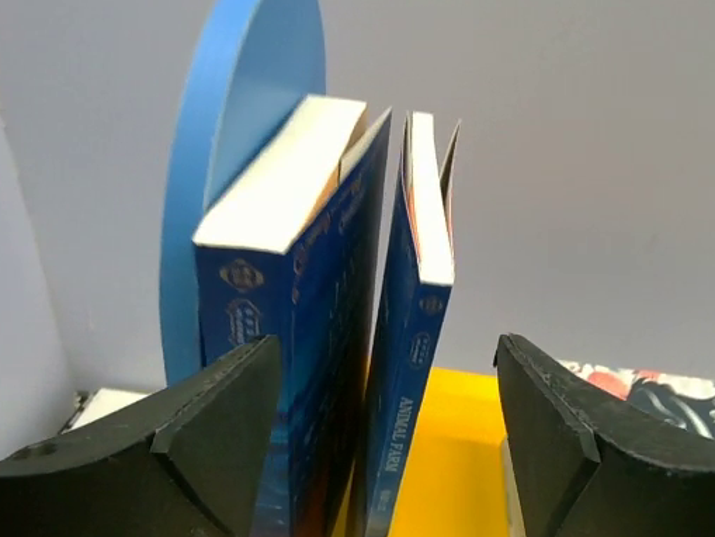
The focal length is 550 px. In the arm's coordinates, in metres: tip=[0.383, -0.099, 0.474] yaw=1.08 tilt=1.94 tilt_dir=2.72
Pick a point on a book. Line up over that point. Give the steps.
Book: at (420, 270)
Spot straight below the gripper: (388, 344)
Error right in the picture: about 0.005 m
Error up in the picture: about 0.003 m
Picture right, in the arm's axes = (cos(yaw), sin(yaw)) = (cos(1.08), sin(1.08)) = (0.471, 0.882)
Picture up, in the arm's axes = (-sin(yaw), cos(yaw)) = (-0.882, 0.471)
Move = error right * picture right + error up * picture up = 0.005 * (0.471, 0.882) + 0.003 * (-0.882, 0.471) = (0.000, 0.006) m
Target = tip + move = (0.383, -0.099) + (0.000, 0.006) = (0.383, -0.093) m
Length of the move = sqrt(0.000^2 + 0.006^2) = 0.006 m
Lined up to begin with (within 0.02 m)? 0.006 < 0.02, so yes
